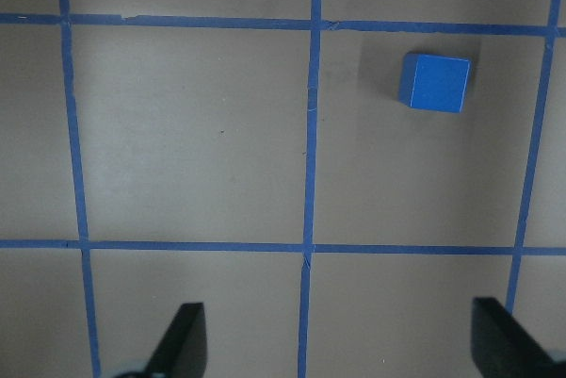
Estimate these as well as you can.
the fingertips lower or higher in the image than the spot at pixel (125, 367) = higher
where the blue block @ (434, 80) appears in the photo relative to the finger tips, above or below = above
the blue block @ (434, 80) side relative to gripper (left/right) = right
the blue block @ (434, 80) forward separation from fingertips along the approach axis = 25.4 centimeters
